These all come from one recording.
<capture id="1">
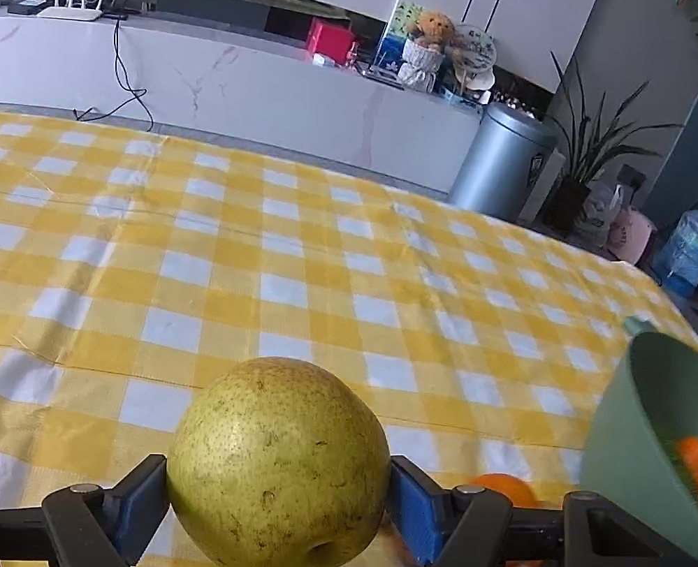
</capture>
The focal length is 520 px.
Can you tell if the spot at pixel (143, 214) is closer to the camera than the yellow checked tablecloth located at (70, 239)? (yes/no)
No.
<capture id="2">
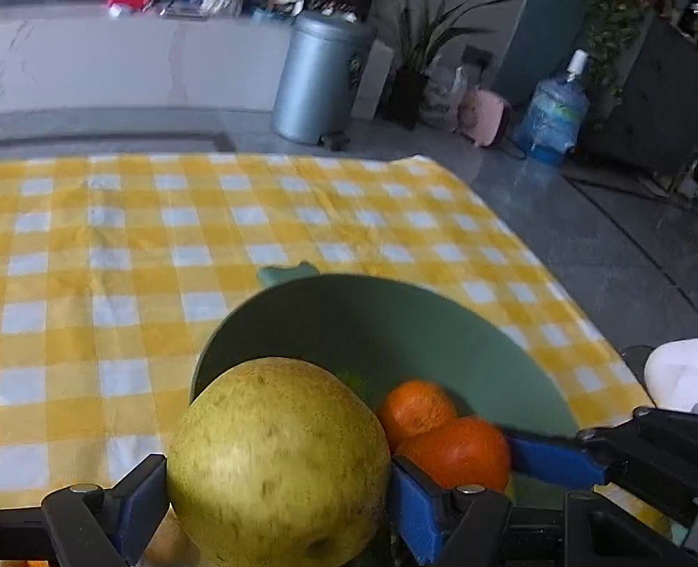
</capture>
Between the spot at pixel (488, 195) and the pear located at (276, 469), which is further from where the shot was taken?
The spot at pixel (488, 195) sits farther back.
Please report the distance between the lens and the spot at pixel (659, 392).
Around 0.438 m.
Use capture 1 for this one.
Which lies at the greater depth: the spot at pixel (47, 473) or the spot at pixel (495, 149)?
The spot at pixel (495, 149).
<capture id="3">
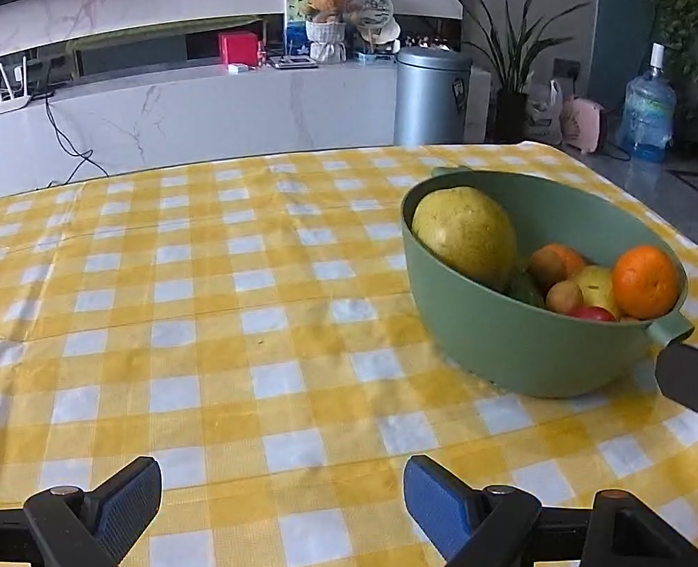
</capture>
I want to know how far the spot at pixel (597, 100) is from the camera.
It's about 2.325 m away.
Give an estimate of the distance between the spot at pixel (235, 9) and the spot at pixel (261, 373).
I get 1.786 m.
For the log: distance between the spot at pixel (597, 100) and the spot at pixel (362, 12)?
About 1.313 m, straight-line.
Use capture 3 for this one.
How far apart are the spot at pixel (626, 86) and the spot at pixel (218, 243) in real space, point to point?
approx 2.659 m
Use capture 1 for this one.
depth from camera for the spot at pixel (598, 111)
It's 1.951 m away.
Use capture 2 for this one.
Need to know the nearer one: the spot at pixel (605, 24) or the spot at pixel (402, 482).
The closer one is the spot at pixel (402, 482).
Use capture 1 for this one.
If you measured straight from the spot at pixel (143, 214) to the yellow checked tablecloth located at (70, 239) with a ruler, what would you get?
The distance is about 0.060 m.
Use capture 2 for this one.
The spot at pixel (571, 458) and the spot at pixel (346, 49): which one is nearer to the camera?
It's the spot at pixel (571, 458).
